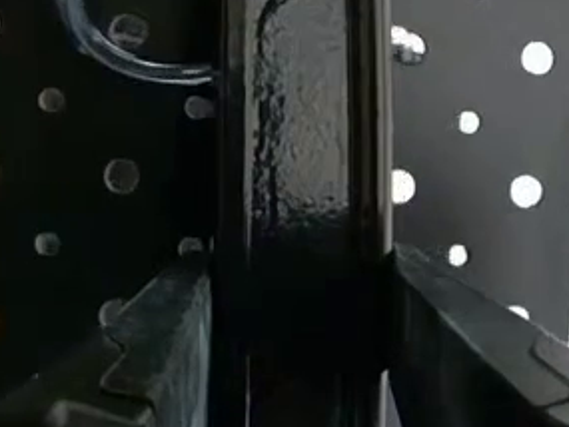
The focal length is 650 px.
- Which is closer: point (330, 216), point (150, 362)?
= point (150, 362)
- what depth is the black C-clamp at (288, 98) at
Give it in centimeters. Round it. Just the number.
= 10
- What distance is point (44, 52) from the camera at? Give it in centimeters. Round it. Just the number.
= 11
- Point (166, 122) from the black C-clamp at (288, 98), distance? Give it in centimeters. Round it. Just the number.
= 3
